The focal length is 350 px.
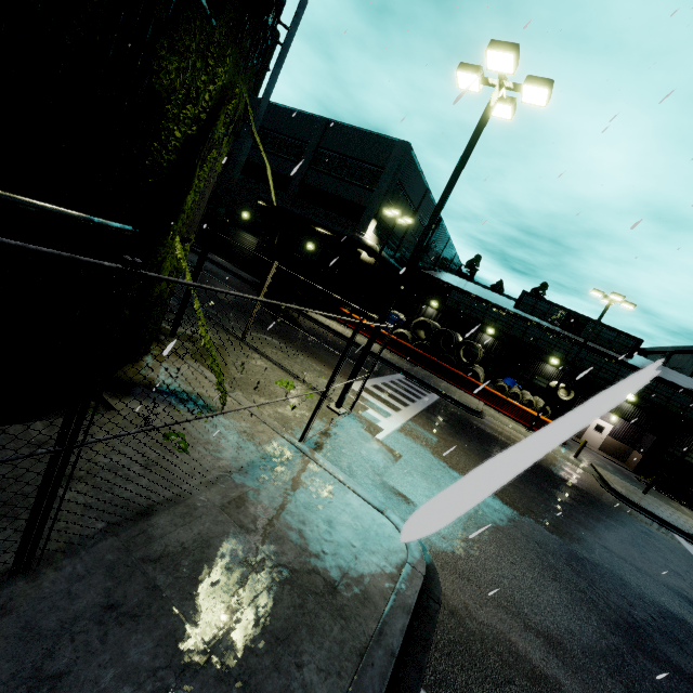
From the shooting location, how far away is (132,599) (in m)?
3.30

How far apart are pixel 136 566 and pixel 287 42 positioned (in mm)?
10049

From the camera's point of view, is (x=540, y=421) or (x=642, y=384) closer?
(x=642, y=384)

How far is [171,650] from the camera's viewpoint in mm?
3076

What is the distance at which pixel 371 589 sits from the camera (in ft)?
15.5

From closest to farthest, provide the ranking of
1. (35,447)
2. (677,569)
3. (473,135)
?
(35,447)
(473,135)
(677,569)

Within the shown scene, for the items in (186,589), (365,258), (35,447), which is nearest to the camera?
(186,589)

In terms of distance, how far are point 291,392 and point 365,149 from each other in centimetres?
2543

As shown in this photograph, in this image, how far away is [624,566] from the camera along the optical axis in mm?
10086

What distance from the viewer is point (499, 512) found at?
9578 mm

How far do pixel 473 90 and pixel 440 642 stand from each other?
12.3m

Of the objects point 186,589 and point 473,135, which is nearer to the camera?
point 186,589

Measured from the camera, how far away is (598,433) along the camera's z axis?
3116 centimetres

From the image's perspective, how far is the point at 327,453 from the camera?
7961 millimetres

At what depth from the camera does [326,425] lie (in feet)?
30.7

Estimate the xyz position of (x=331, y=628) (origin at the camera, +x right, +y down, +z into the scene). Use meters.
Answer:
(-0.17, 3.21, 3.95)

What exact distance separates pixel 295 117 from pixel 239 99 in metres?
29.3

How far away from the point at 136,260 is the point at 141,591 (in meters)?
3.18

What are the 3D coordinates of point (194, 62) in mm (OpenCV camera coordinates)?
(-2063, -3855, 4699)

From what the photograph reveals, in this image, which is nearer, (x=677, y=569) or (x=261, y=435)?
(x=261, y=435)

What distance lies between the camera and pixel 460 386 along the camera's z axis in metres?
25.6

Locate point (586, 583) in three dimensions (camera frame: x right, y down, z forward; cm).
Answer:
(566, 558, 817)

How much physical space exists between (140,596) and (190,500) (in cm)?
138
